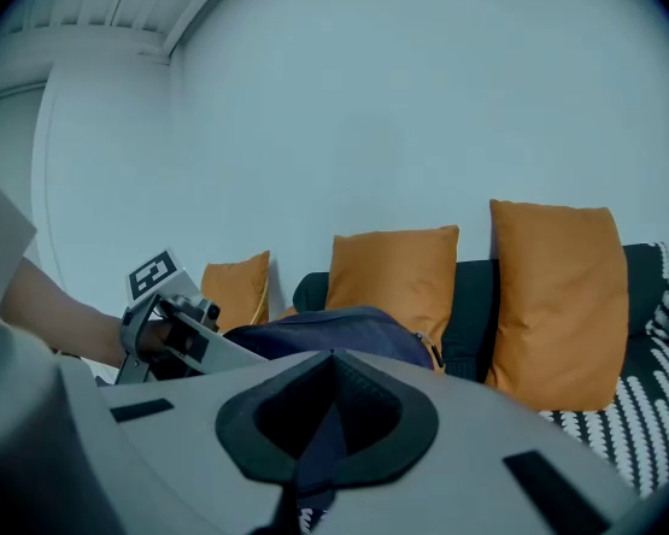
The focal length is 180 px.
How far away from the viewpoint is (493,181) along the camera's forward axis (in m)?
0.399

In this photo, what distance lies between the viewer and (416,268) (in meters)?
0.412

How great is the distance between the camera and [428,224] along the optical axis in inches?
20.97

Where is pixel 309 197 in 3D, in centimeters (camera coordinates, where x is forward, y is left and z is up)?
(67.1, 9.8, 27.4)

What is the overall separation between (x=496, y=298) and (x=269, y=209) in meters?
0.900

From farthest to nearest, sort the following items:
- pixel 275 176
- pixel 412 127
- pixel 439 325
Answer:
pixel 275 176, pixel 412 127, pixel 439 325

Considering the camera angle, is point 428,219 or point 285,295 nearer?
point 428,219

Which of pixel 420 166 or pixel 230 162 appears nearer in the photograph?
pixel 420 166

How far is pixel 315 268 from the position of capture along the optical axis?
77.1cm

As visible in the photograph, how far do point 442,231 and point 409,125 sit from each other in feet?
1.130

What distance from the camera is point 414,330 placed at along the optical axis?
0.364 meters

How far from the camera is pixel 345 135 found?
0.536 metres

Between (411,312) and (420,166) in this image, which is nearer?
(411,312)

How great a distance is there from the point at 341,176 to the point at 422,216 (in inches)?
12.06

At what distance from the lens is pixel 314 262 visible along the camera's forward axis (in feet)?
2.507

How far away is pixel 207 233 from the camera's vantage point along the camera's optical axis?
999 millimetres

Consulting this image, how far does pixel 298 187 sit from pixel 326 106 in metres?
0.323

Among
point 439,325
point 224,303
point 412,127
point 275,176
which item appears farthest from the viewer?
point 224,303

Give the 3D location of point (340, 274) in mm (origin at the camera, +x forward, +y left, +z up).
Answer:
(516, -17, -19)

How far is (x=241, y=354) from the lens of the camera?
0.122 meters

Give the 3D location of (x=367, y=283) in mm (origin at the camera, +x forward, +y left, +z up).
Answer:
(447, -81, -41)

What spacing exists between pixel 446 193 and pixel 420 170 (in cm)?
10.7

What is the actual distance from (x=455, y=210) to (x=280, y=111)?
2.495ft
